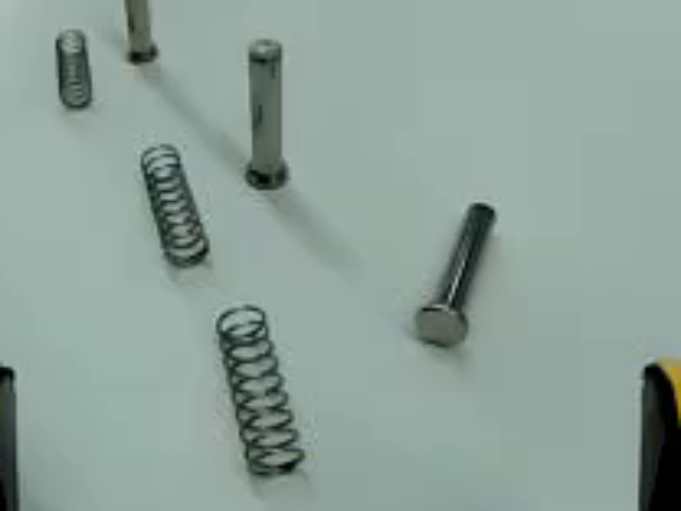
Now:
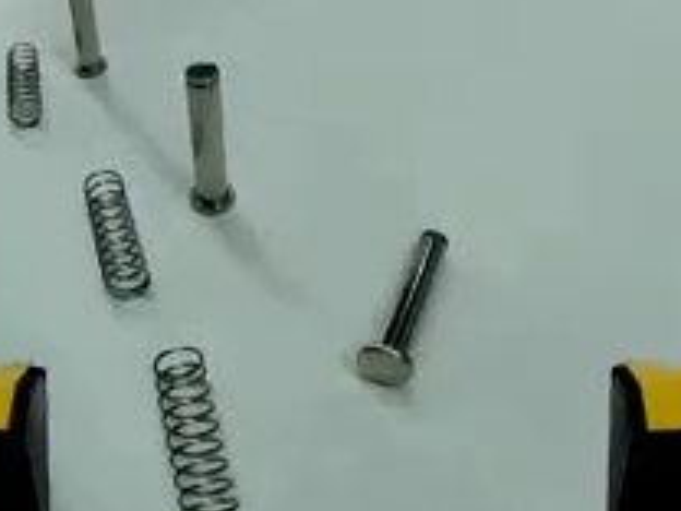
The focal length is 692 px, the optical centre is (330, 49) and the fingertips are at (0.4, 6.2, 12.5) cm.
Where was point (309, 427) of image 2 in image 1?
[364, 387]
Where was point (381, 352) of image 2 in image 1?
[439, 311]
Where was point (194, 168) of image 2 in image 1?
[252, 144]
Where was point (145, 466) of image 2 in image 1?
[208, 422]
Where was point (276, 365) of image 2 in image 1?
[334, 328]
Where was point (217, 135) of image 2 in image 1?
[276, 113]
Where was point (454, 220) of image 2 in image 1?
[497, 197]
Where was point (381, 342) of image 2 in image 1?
[439, 303]
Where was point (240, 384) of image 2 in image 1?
[298, 346]
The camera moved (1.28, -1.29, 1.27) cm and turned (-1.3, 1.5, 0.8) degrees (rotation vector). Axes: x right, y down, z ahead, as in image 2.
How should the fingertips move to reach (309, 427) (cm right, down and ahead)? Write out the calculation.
Match in image 1: (364, 387)
Lens distortion: too large to triangulate
Depth by eye ≈ 17.6 cm
Right of the camera ≈ -0.6 cm
Down from the camera ≈ 10.8 cm
Offset = (right, down, depth) − fingertips = (-0.6, 10.8, 17.6) − (0.4, 6.2, 12.5) = (-1.0, 4.6, 5.1) cm
Between the fingers? no
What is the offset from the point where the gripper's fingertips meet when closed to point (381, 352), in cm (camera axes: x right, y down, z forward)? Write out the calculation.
Match in image 1: (439, 311)
Lens distortion: too large to triangulate
Depth by eye ≈ 18.2 cm
Right of the camera ≈ 1.4 cm
Down from the camera ≈ 8.6 cm
Offset = (right, down, depth) − fingertips = (1.4, 8.6, 18.2) − (0.4, 6.2, 12.5) = (1.0, 2.4, 5.7) cm
Between the fingers? no
